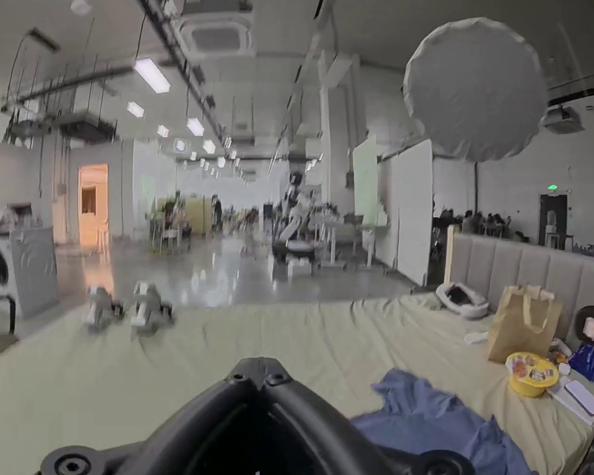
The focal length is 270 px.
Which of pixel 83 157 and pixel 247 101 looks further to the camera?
pixel 247 101

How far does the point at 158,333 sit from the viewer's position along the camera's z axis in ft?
2.776

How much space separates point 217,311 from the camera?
43.91 inches

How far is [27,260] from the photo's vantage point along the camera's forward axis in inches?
59.21

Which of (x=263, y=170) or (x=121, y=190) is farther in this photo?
(x=263, y=170)

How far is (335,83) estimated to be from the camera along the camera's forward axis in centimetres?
489.0

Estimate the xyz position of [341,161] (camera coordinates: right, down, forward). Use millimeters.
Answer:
(1086, -1820, 6239)

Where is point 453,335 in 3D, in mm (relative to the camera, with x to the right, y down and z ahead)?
(610, 364, 884)

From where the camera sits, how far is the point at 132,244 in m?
5.887

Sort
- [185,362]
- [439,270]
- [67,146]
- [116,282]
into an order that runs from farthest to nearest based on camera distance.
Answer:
[67,146] → [439,270] → [116,282] → [185,362]

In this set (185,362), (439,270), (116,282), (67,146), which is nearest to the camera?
(185,362)

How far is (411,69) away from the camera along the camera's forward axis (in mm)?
1131

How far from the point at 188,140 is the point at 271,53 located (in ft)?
11.403

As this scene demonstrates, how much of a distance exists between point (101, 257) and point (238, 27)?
4966 millimetres

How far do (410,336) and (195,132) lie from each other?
7.843 meters

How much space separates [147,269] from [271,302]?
2446 mm

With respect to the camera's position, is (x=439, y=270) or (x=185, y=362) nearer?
(x=185, y=362)

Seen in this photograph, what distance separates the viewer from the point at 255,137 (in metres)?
7.668

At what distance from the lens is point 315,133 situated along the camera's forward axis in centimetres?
739.7

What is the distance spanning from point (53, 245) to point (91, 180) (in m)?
5.445

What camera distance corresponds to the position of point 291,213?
14.903 feet

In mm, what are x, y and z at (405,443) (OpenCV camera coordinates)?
(238, 409, 414)

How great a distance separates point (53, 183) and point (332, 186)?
7342mm
